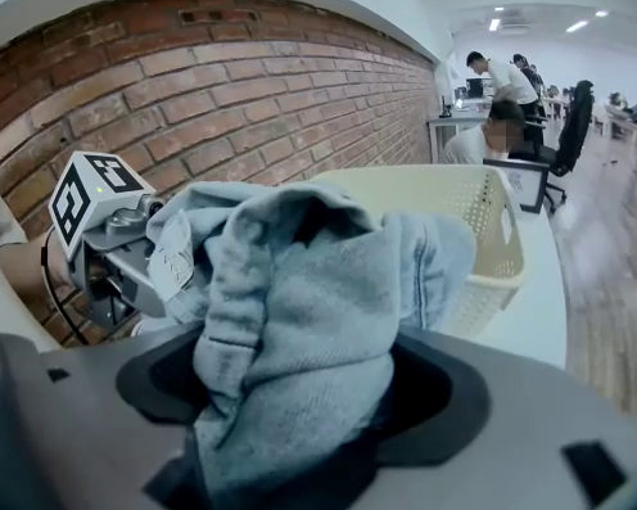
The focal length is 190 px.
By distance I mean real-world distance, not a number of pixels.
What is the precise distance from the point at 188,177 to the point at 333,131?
20.55 inches

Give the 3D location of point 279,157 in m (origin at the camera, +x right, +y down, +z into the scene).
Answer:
(-0.106, -0.269, 0.484)

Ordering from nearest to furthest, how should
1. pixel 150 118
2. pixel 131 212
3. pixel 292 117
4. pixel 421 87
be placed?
pixel 131 212
pixel 150 118
pixel 292 117
pixel 421 87

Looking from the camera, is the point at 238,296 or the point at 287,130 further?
the point at 287,130

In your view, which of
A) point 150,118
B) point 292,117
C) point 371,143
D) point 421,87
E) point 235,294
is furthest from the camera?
point 421,87

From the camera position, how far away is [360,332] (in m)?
0.080

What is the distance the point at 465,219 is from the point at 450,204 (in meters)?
0.038

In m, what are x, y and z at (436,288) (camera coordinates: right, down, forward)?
(0.064, 0.019, 0.099)

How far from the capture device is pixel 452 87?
5.928 ft

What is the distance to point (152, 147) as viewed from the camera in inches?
10.19

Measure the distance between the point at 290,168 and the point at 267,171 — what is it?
0.082 meters

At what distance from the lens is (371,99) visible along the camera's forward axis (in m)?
0.754

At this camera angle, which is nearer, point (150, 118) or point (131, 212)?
point (131, 212)

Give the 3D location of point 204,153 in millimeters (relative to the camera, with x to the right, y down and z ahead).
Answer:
(-245, -217, 341)

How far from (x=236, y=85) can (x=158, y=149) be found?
24.6 centimetres

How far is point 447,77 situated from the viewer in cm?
166.6

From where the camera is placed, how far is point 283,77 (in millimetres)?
413

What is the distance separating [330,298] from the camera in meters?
0.085

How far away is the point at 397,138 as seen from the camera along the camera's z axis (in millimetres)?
1035

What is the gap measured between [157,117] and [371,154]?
0.855m

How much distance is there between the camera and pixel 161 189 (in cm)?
29.8

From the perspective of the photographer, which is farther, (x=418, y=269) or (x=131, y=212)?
(x=131, y=212)

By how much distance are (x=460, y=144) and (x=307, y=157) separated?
36.66 inches
